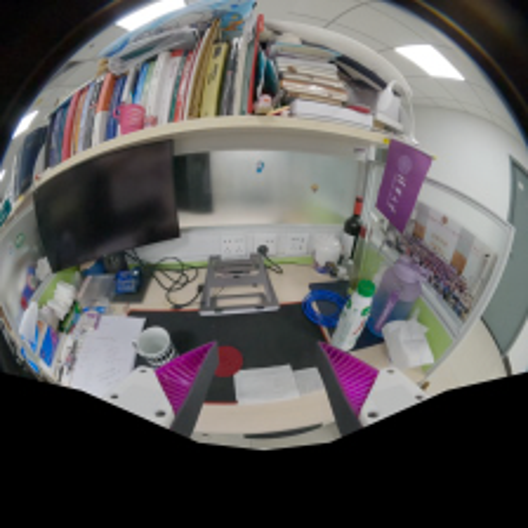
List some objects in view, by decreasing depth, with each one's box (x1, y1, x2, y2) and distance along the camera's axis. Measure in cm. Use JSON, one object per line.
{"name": "wine bottle", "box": [342, 198, 363, 262], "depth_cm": 68.5}
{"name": "gray laptop stand", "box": [200, 255, 280, 316], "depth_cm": 67.1}
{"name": "blue cable coil", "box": [302, 290, 346, 328], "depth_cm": 62.3}
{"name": "black desk mat", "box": [130, 304, 323, 403], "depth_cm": 51.2}
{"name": "red round coaster", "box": [214, 346, 243, 377], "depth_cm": 45.3}
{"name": "white patterned mug", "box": [132, 328, 177, 368], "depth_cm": 40.9}
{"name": "purple water bottle", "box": [368, 257, 427, 337], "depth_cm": 40.8}
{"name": "green and white bottle", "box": [332, 280, 375, 351], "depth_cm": 39.0}
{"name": "white tissue pack", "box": [382, 318, 434, 368], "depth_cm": 35.8}
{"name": "purple pennant flag", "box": [377, 139, 431, 233], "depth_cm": 33.8}

